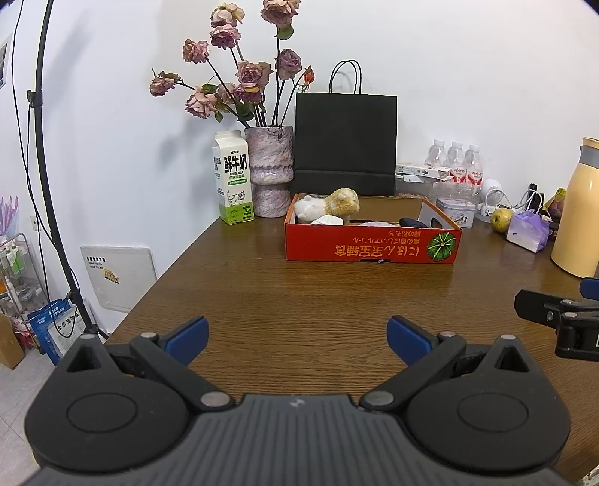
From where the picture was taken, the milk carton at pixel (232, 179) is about sixty-six centimetres away.
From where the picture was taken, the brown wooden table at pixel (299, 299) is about forty centimetres away.
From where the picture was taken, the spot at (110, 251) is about ninety-eight centimetres away.
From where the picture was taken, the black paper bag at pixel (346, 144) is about sixty-five centimetres away.
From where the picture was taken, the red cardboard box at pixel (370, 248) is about forty-eight centimetres away.
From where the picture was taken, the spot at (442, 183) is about seventy-one centimetres away.
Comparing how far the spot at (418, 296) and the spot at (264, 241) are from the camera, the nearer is the spot at (418, 296).
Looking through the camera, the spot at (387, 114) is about sixty centimetres away.
